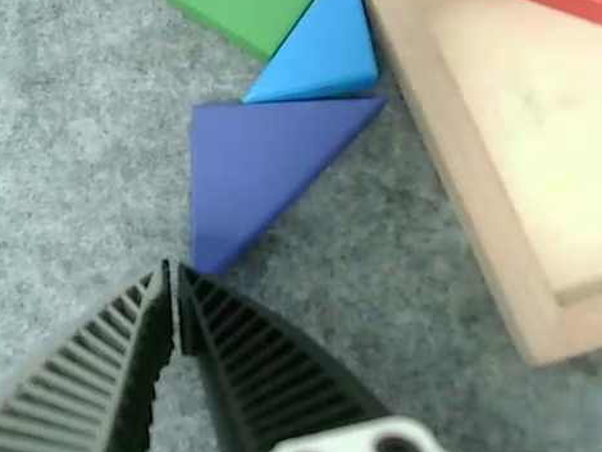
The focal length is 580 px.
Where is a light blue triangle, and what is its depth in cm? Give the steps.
Location: (324, 60)
Edge pixels: (295, 27), (374, 84)
Apparent span = sqrt((374 - 295)**2 + (84 - 27)**2) = 97 px
Actual span ~ 2.4 cm
Depth = focal length * actual span / apparent span = 580 * 2.4 / 97 = 14.4 cm
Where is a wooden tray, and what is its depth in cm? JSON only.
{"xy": [527, 95], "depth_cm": 14.1}
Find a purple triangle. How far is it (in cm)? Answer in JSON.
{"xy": [256, 154], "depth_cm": 13.5}
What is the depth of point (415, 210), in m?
0.140
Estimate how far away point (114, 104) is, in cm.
15.6
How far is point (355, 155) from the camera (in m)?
0.146
